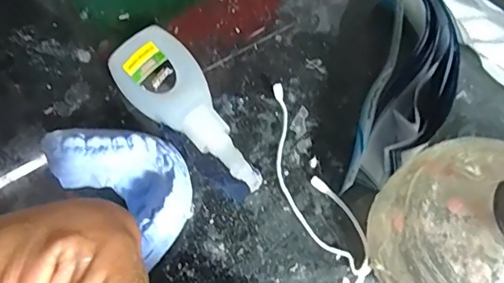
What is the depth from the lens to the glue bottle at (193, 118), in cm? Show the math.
Edge pixels: (123, 42), (262, 183)
Real span parallel to the image plane ~ 9.1 cm
Apparent span = sqrt((262 - 123)**2 + (183 - 42)**2) = 198 px
Focal length ~ 470 px
Distance from the camera = focal length * real span / apparent span = 470 * 9.1 / 198 = 21.6 cm
